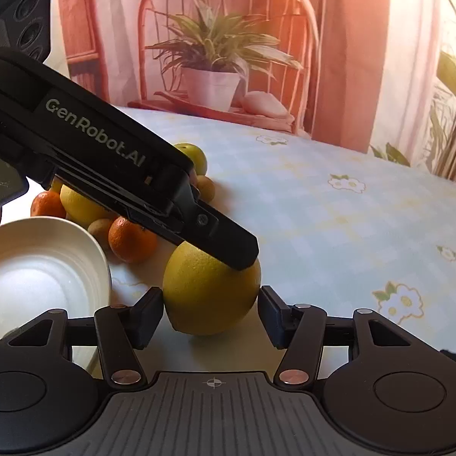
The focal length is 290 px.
Q: Measured from the camera, what are the coordinates of the big lemon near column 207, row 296 along x right, y down, z forward? Please use cm.
A: [-0.2, 3.0, 12.2]
Q: Determine the vector, in cm, from the camera's origin to the potted plant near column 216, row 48, with components along x right, y down, z forward.
A: [0.9, -34.3, 47.1]
